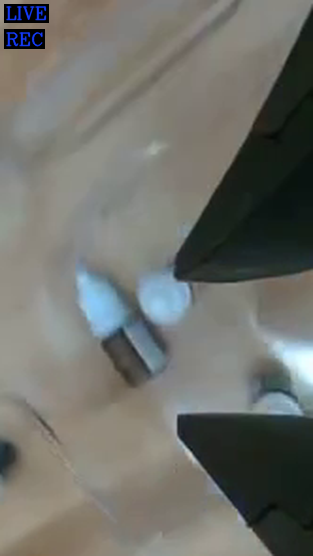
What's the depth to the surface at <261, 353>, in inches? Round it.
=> Around 10 in
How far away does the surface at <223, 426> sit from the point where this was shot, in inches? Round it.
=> Around 3 in
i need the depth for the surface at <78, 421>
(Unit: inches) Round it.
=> Around 11 in
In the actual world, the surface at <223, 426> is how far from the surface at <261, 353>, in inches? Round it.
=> Around 7 in
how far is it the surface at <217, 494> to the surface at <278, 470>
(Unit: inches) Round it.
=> Around 8 in
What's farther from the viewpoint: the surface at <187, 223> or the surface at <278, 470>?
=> The surface at <187, 223>
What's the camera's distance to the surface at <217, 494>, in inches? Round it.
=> Around 10 in
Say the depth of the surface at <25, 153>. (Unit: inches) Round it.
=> Around 10 in
